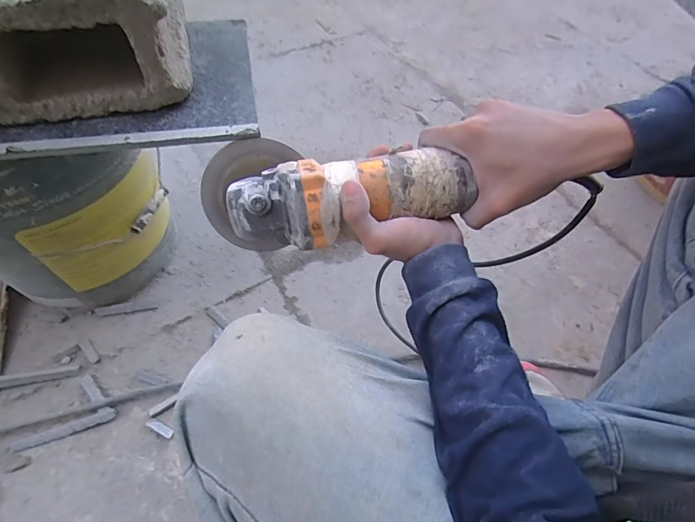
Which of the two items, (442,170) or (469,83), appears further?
(469,83)

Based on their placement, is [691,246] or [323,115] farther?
[323,115]

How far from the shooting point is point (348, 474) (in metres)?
0.22

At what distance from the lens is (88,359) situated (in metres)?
0.57

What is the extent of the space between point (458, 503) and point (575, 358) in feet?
1.56

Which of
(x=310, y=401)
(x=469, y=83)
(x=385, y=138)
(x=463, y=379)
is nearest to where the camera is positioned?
(x=310, y=401)

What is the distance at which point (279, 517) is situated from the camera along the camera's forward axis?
0.22 m

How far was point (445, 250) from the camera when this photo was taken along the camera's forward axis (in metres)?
0.32

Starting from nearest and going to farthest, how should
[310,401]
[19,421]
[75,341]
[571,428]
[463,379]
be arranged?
1. [310,401]
2. [463,379]
3. [571,428]
4. [19,421]
5. [75,341]

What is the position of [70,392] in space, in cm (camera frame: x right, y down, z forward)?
(-37.6, 17.8, 54.0)

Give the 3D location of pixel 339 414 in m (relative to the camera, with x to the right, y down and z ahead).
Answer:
(-0.005, 0.092, 0.239)

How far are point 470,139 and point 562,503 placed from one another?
247 millimetres

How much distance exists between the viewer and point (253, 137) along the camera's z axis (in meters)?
0.36

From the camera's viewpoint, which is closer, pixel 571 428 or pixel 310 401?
pixel 310 401

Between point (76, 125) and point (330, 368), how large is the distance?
0.30 meters

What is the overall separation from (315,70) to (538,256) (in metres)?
0.70

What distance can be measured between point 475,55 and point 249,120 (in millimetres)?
998

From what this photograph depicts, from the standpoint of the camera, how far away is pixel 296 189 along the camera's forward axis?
0.981 feet

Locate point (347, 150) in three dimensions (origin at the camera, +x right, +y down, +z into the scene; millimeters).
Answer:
(0, -244, 885)

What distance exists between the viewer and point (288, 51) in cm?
106.3

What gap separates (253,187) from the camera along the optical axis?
32.2cm

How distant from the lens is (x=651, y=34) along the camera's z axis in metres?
1.30

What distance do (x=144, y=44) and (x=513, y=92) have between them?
0.96 meters
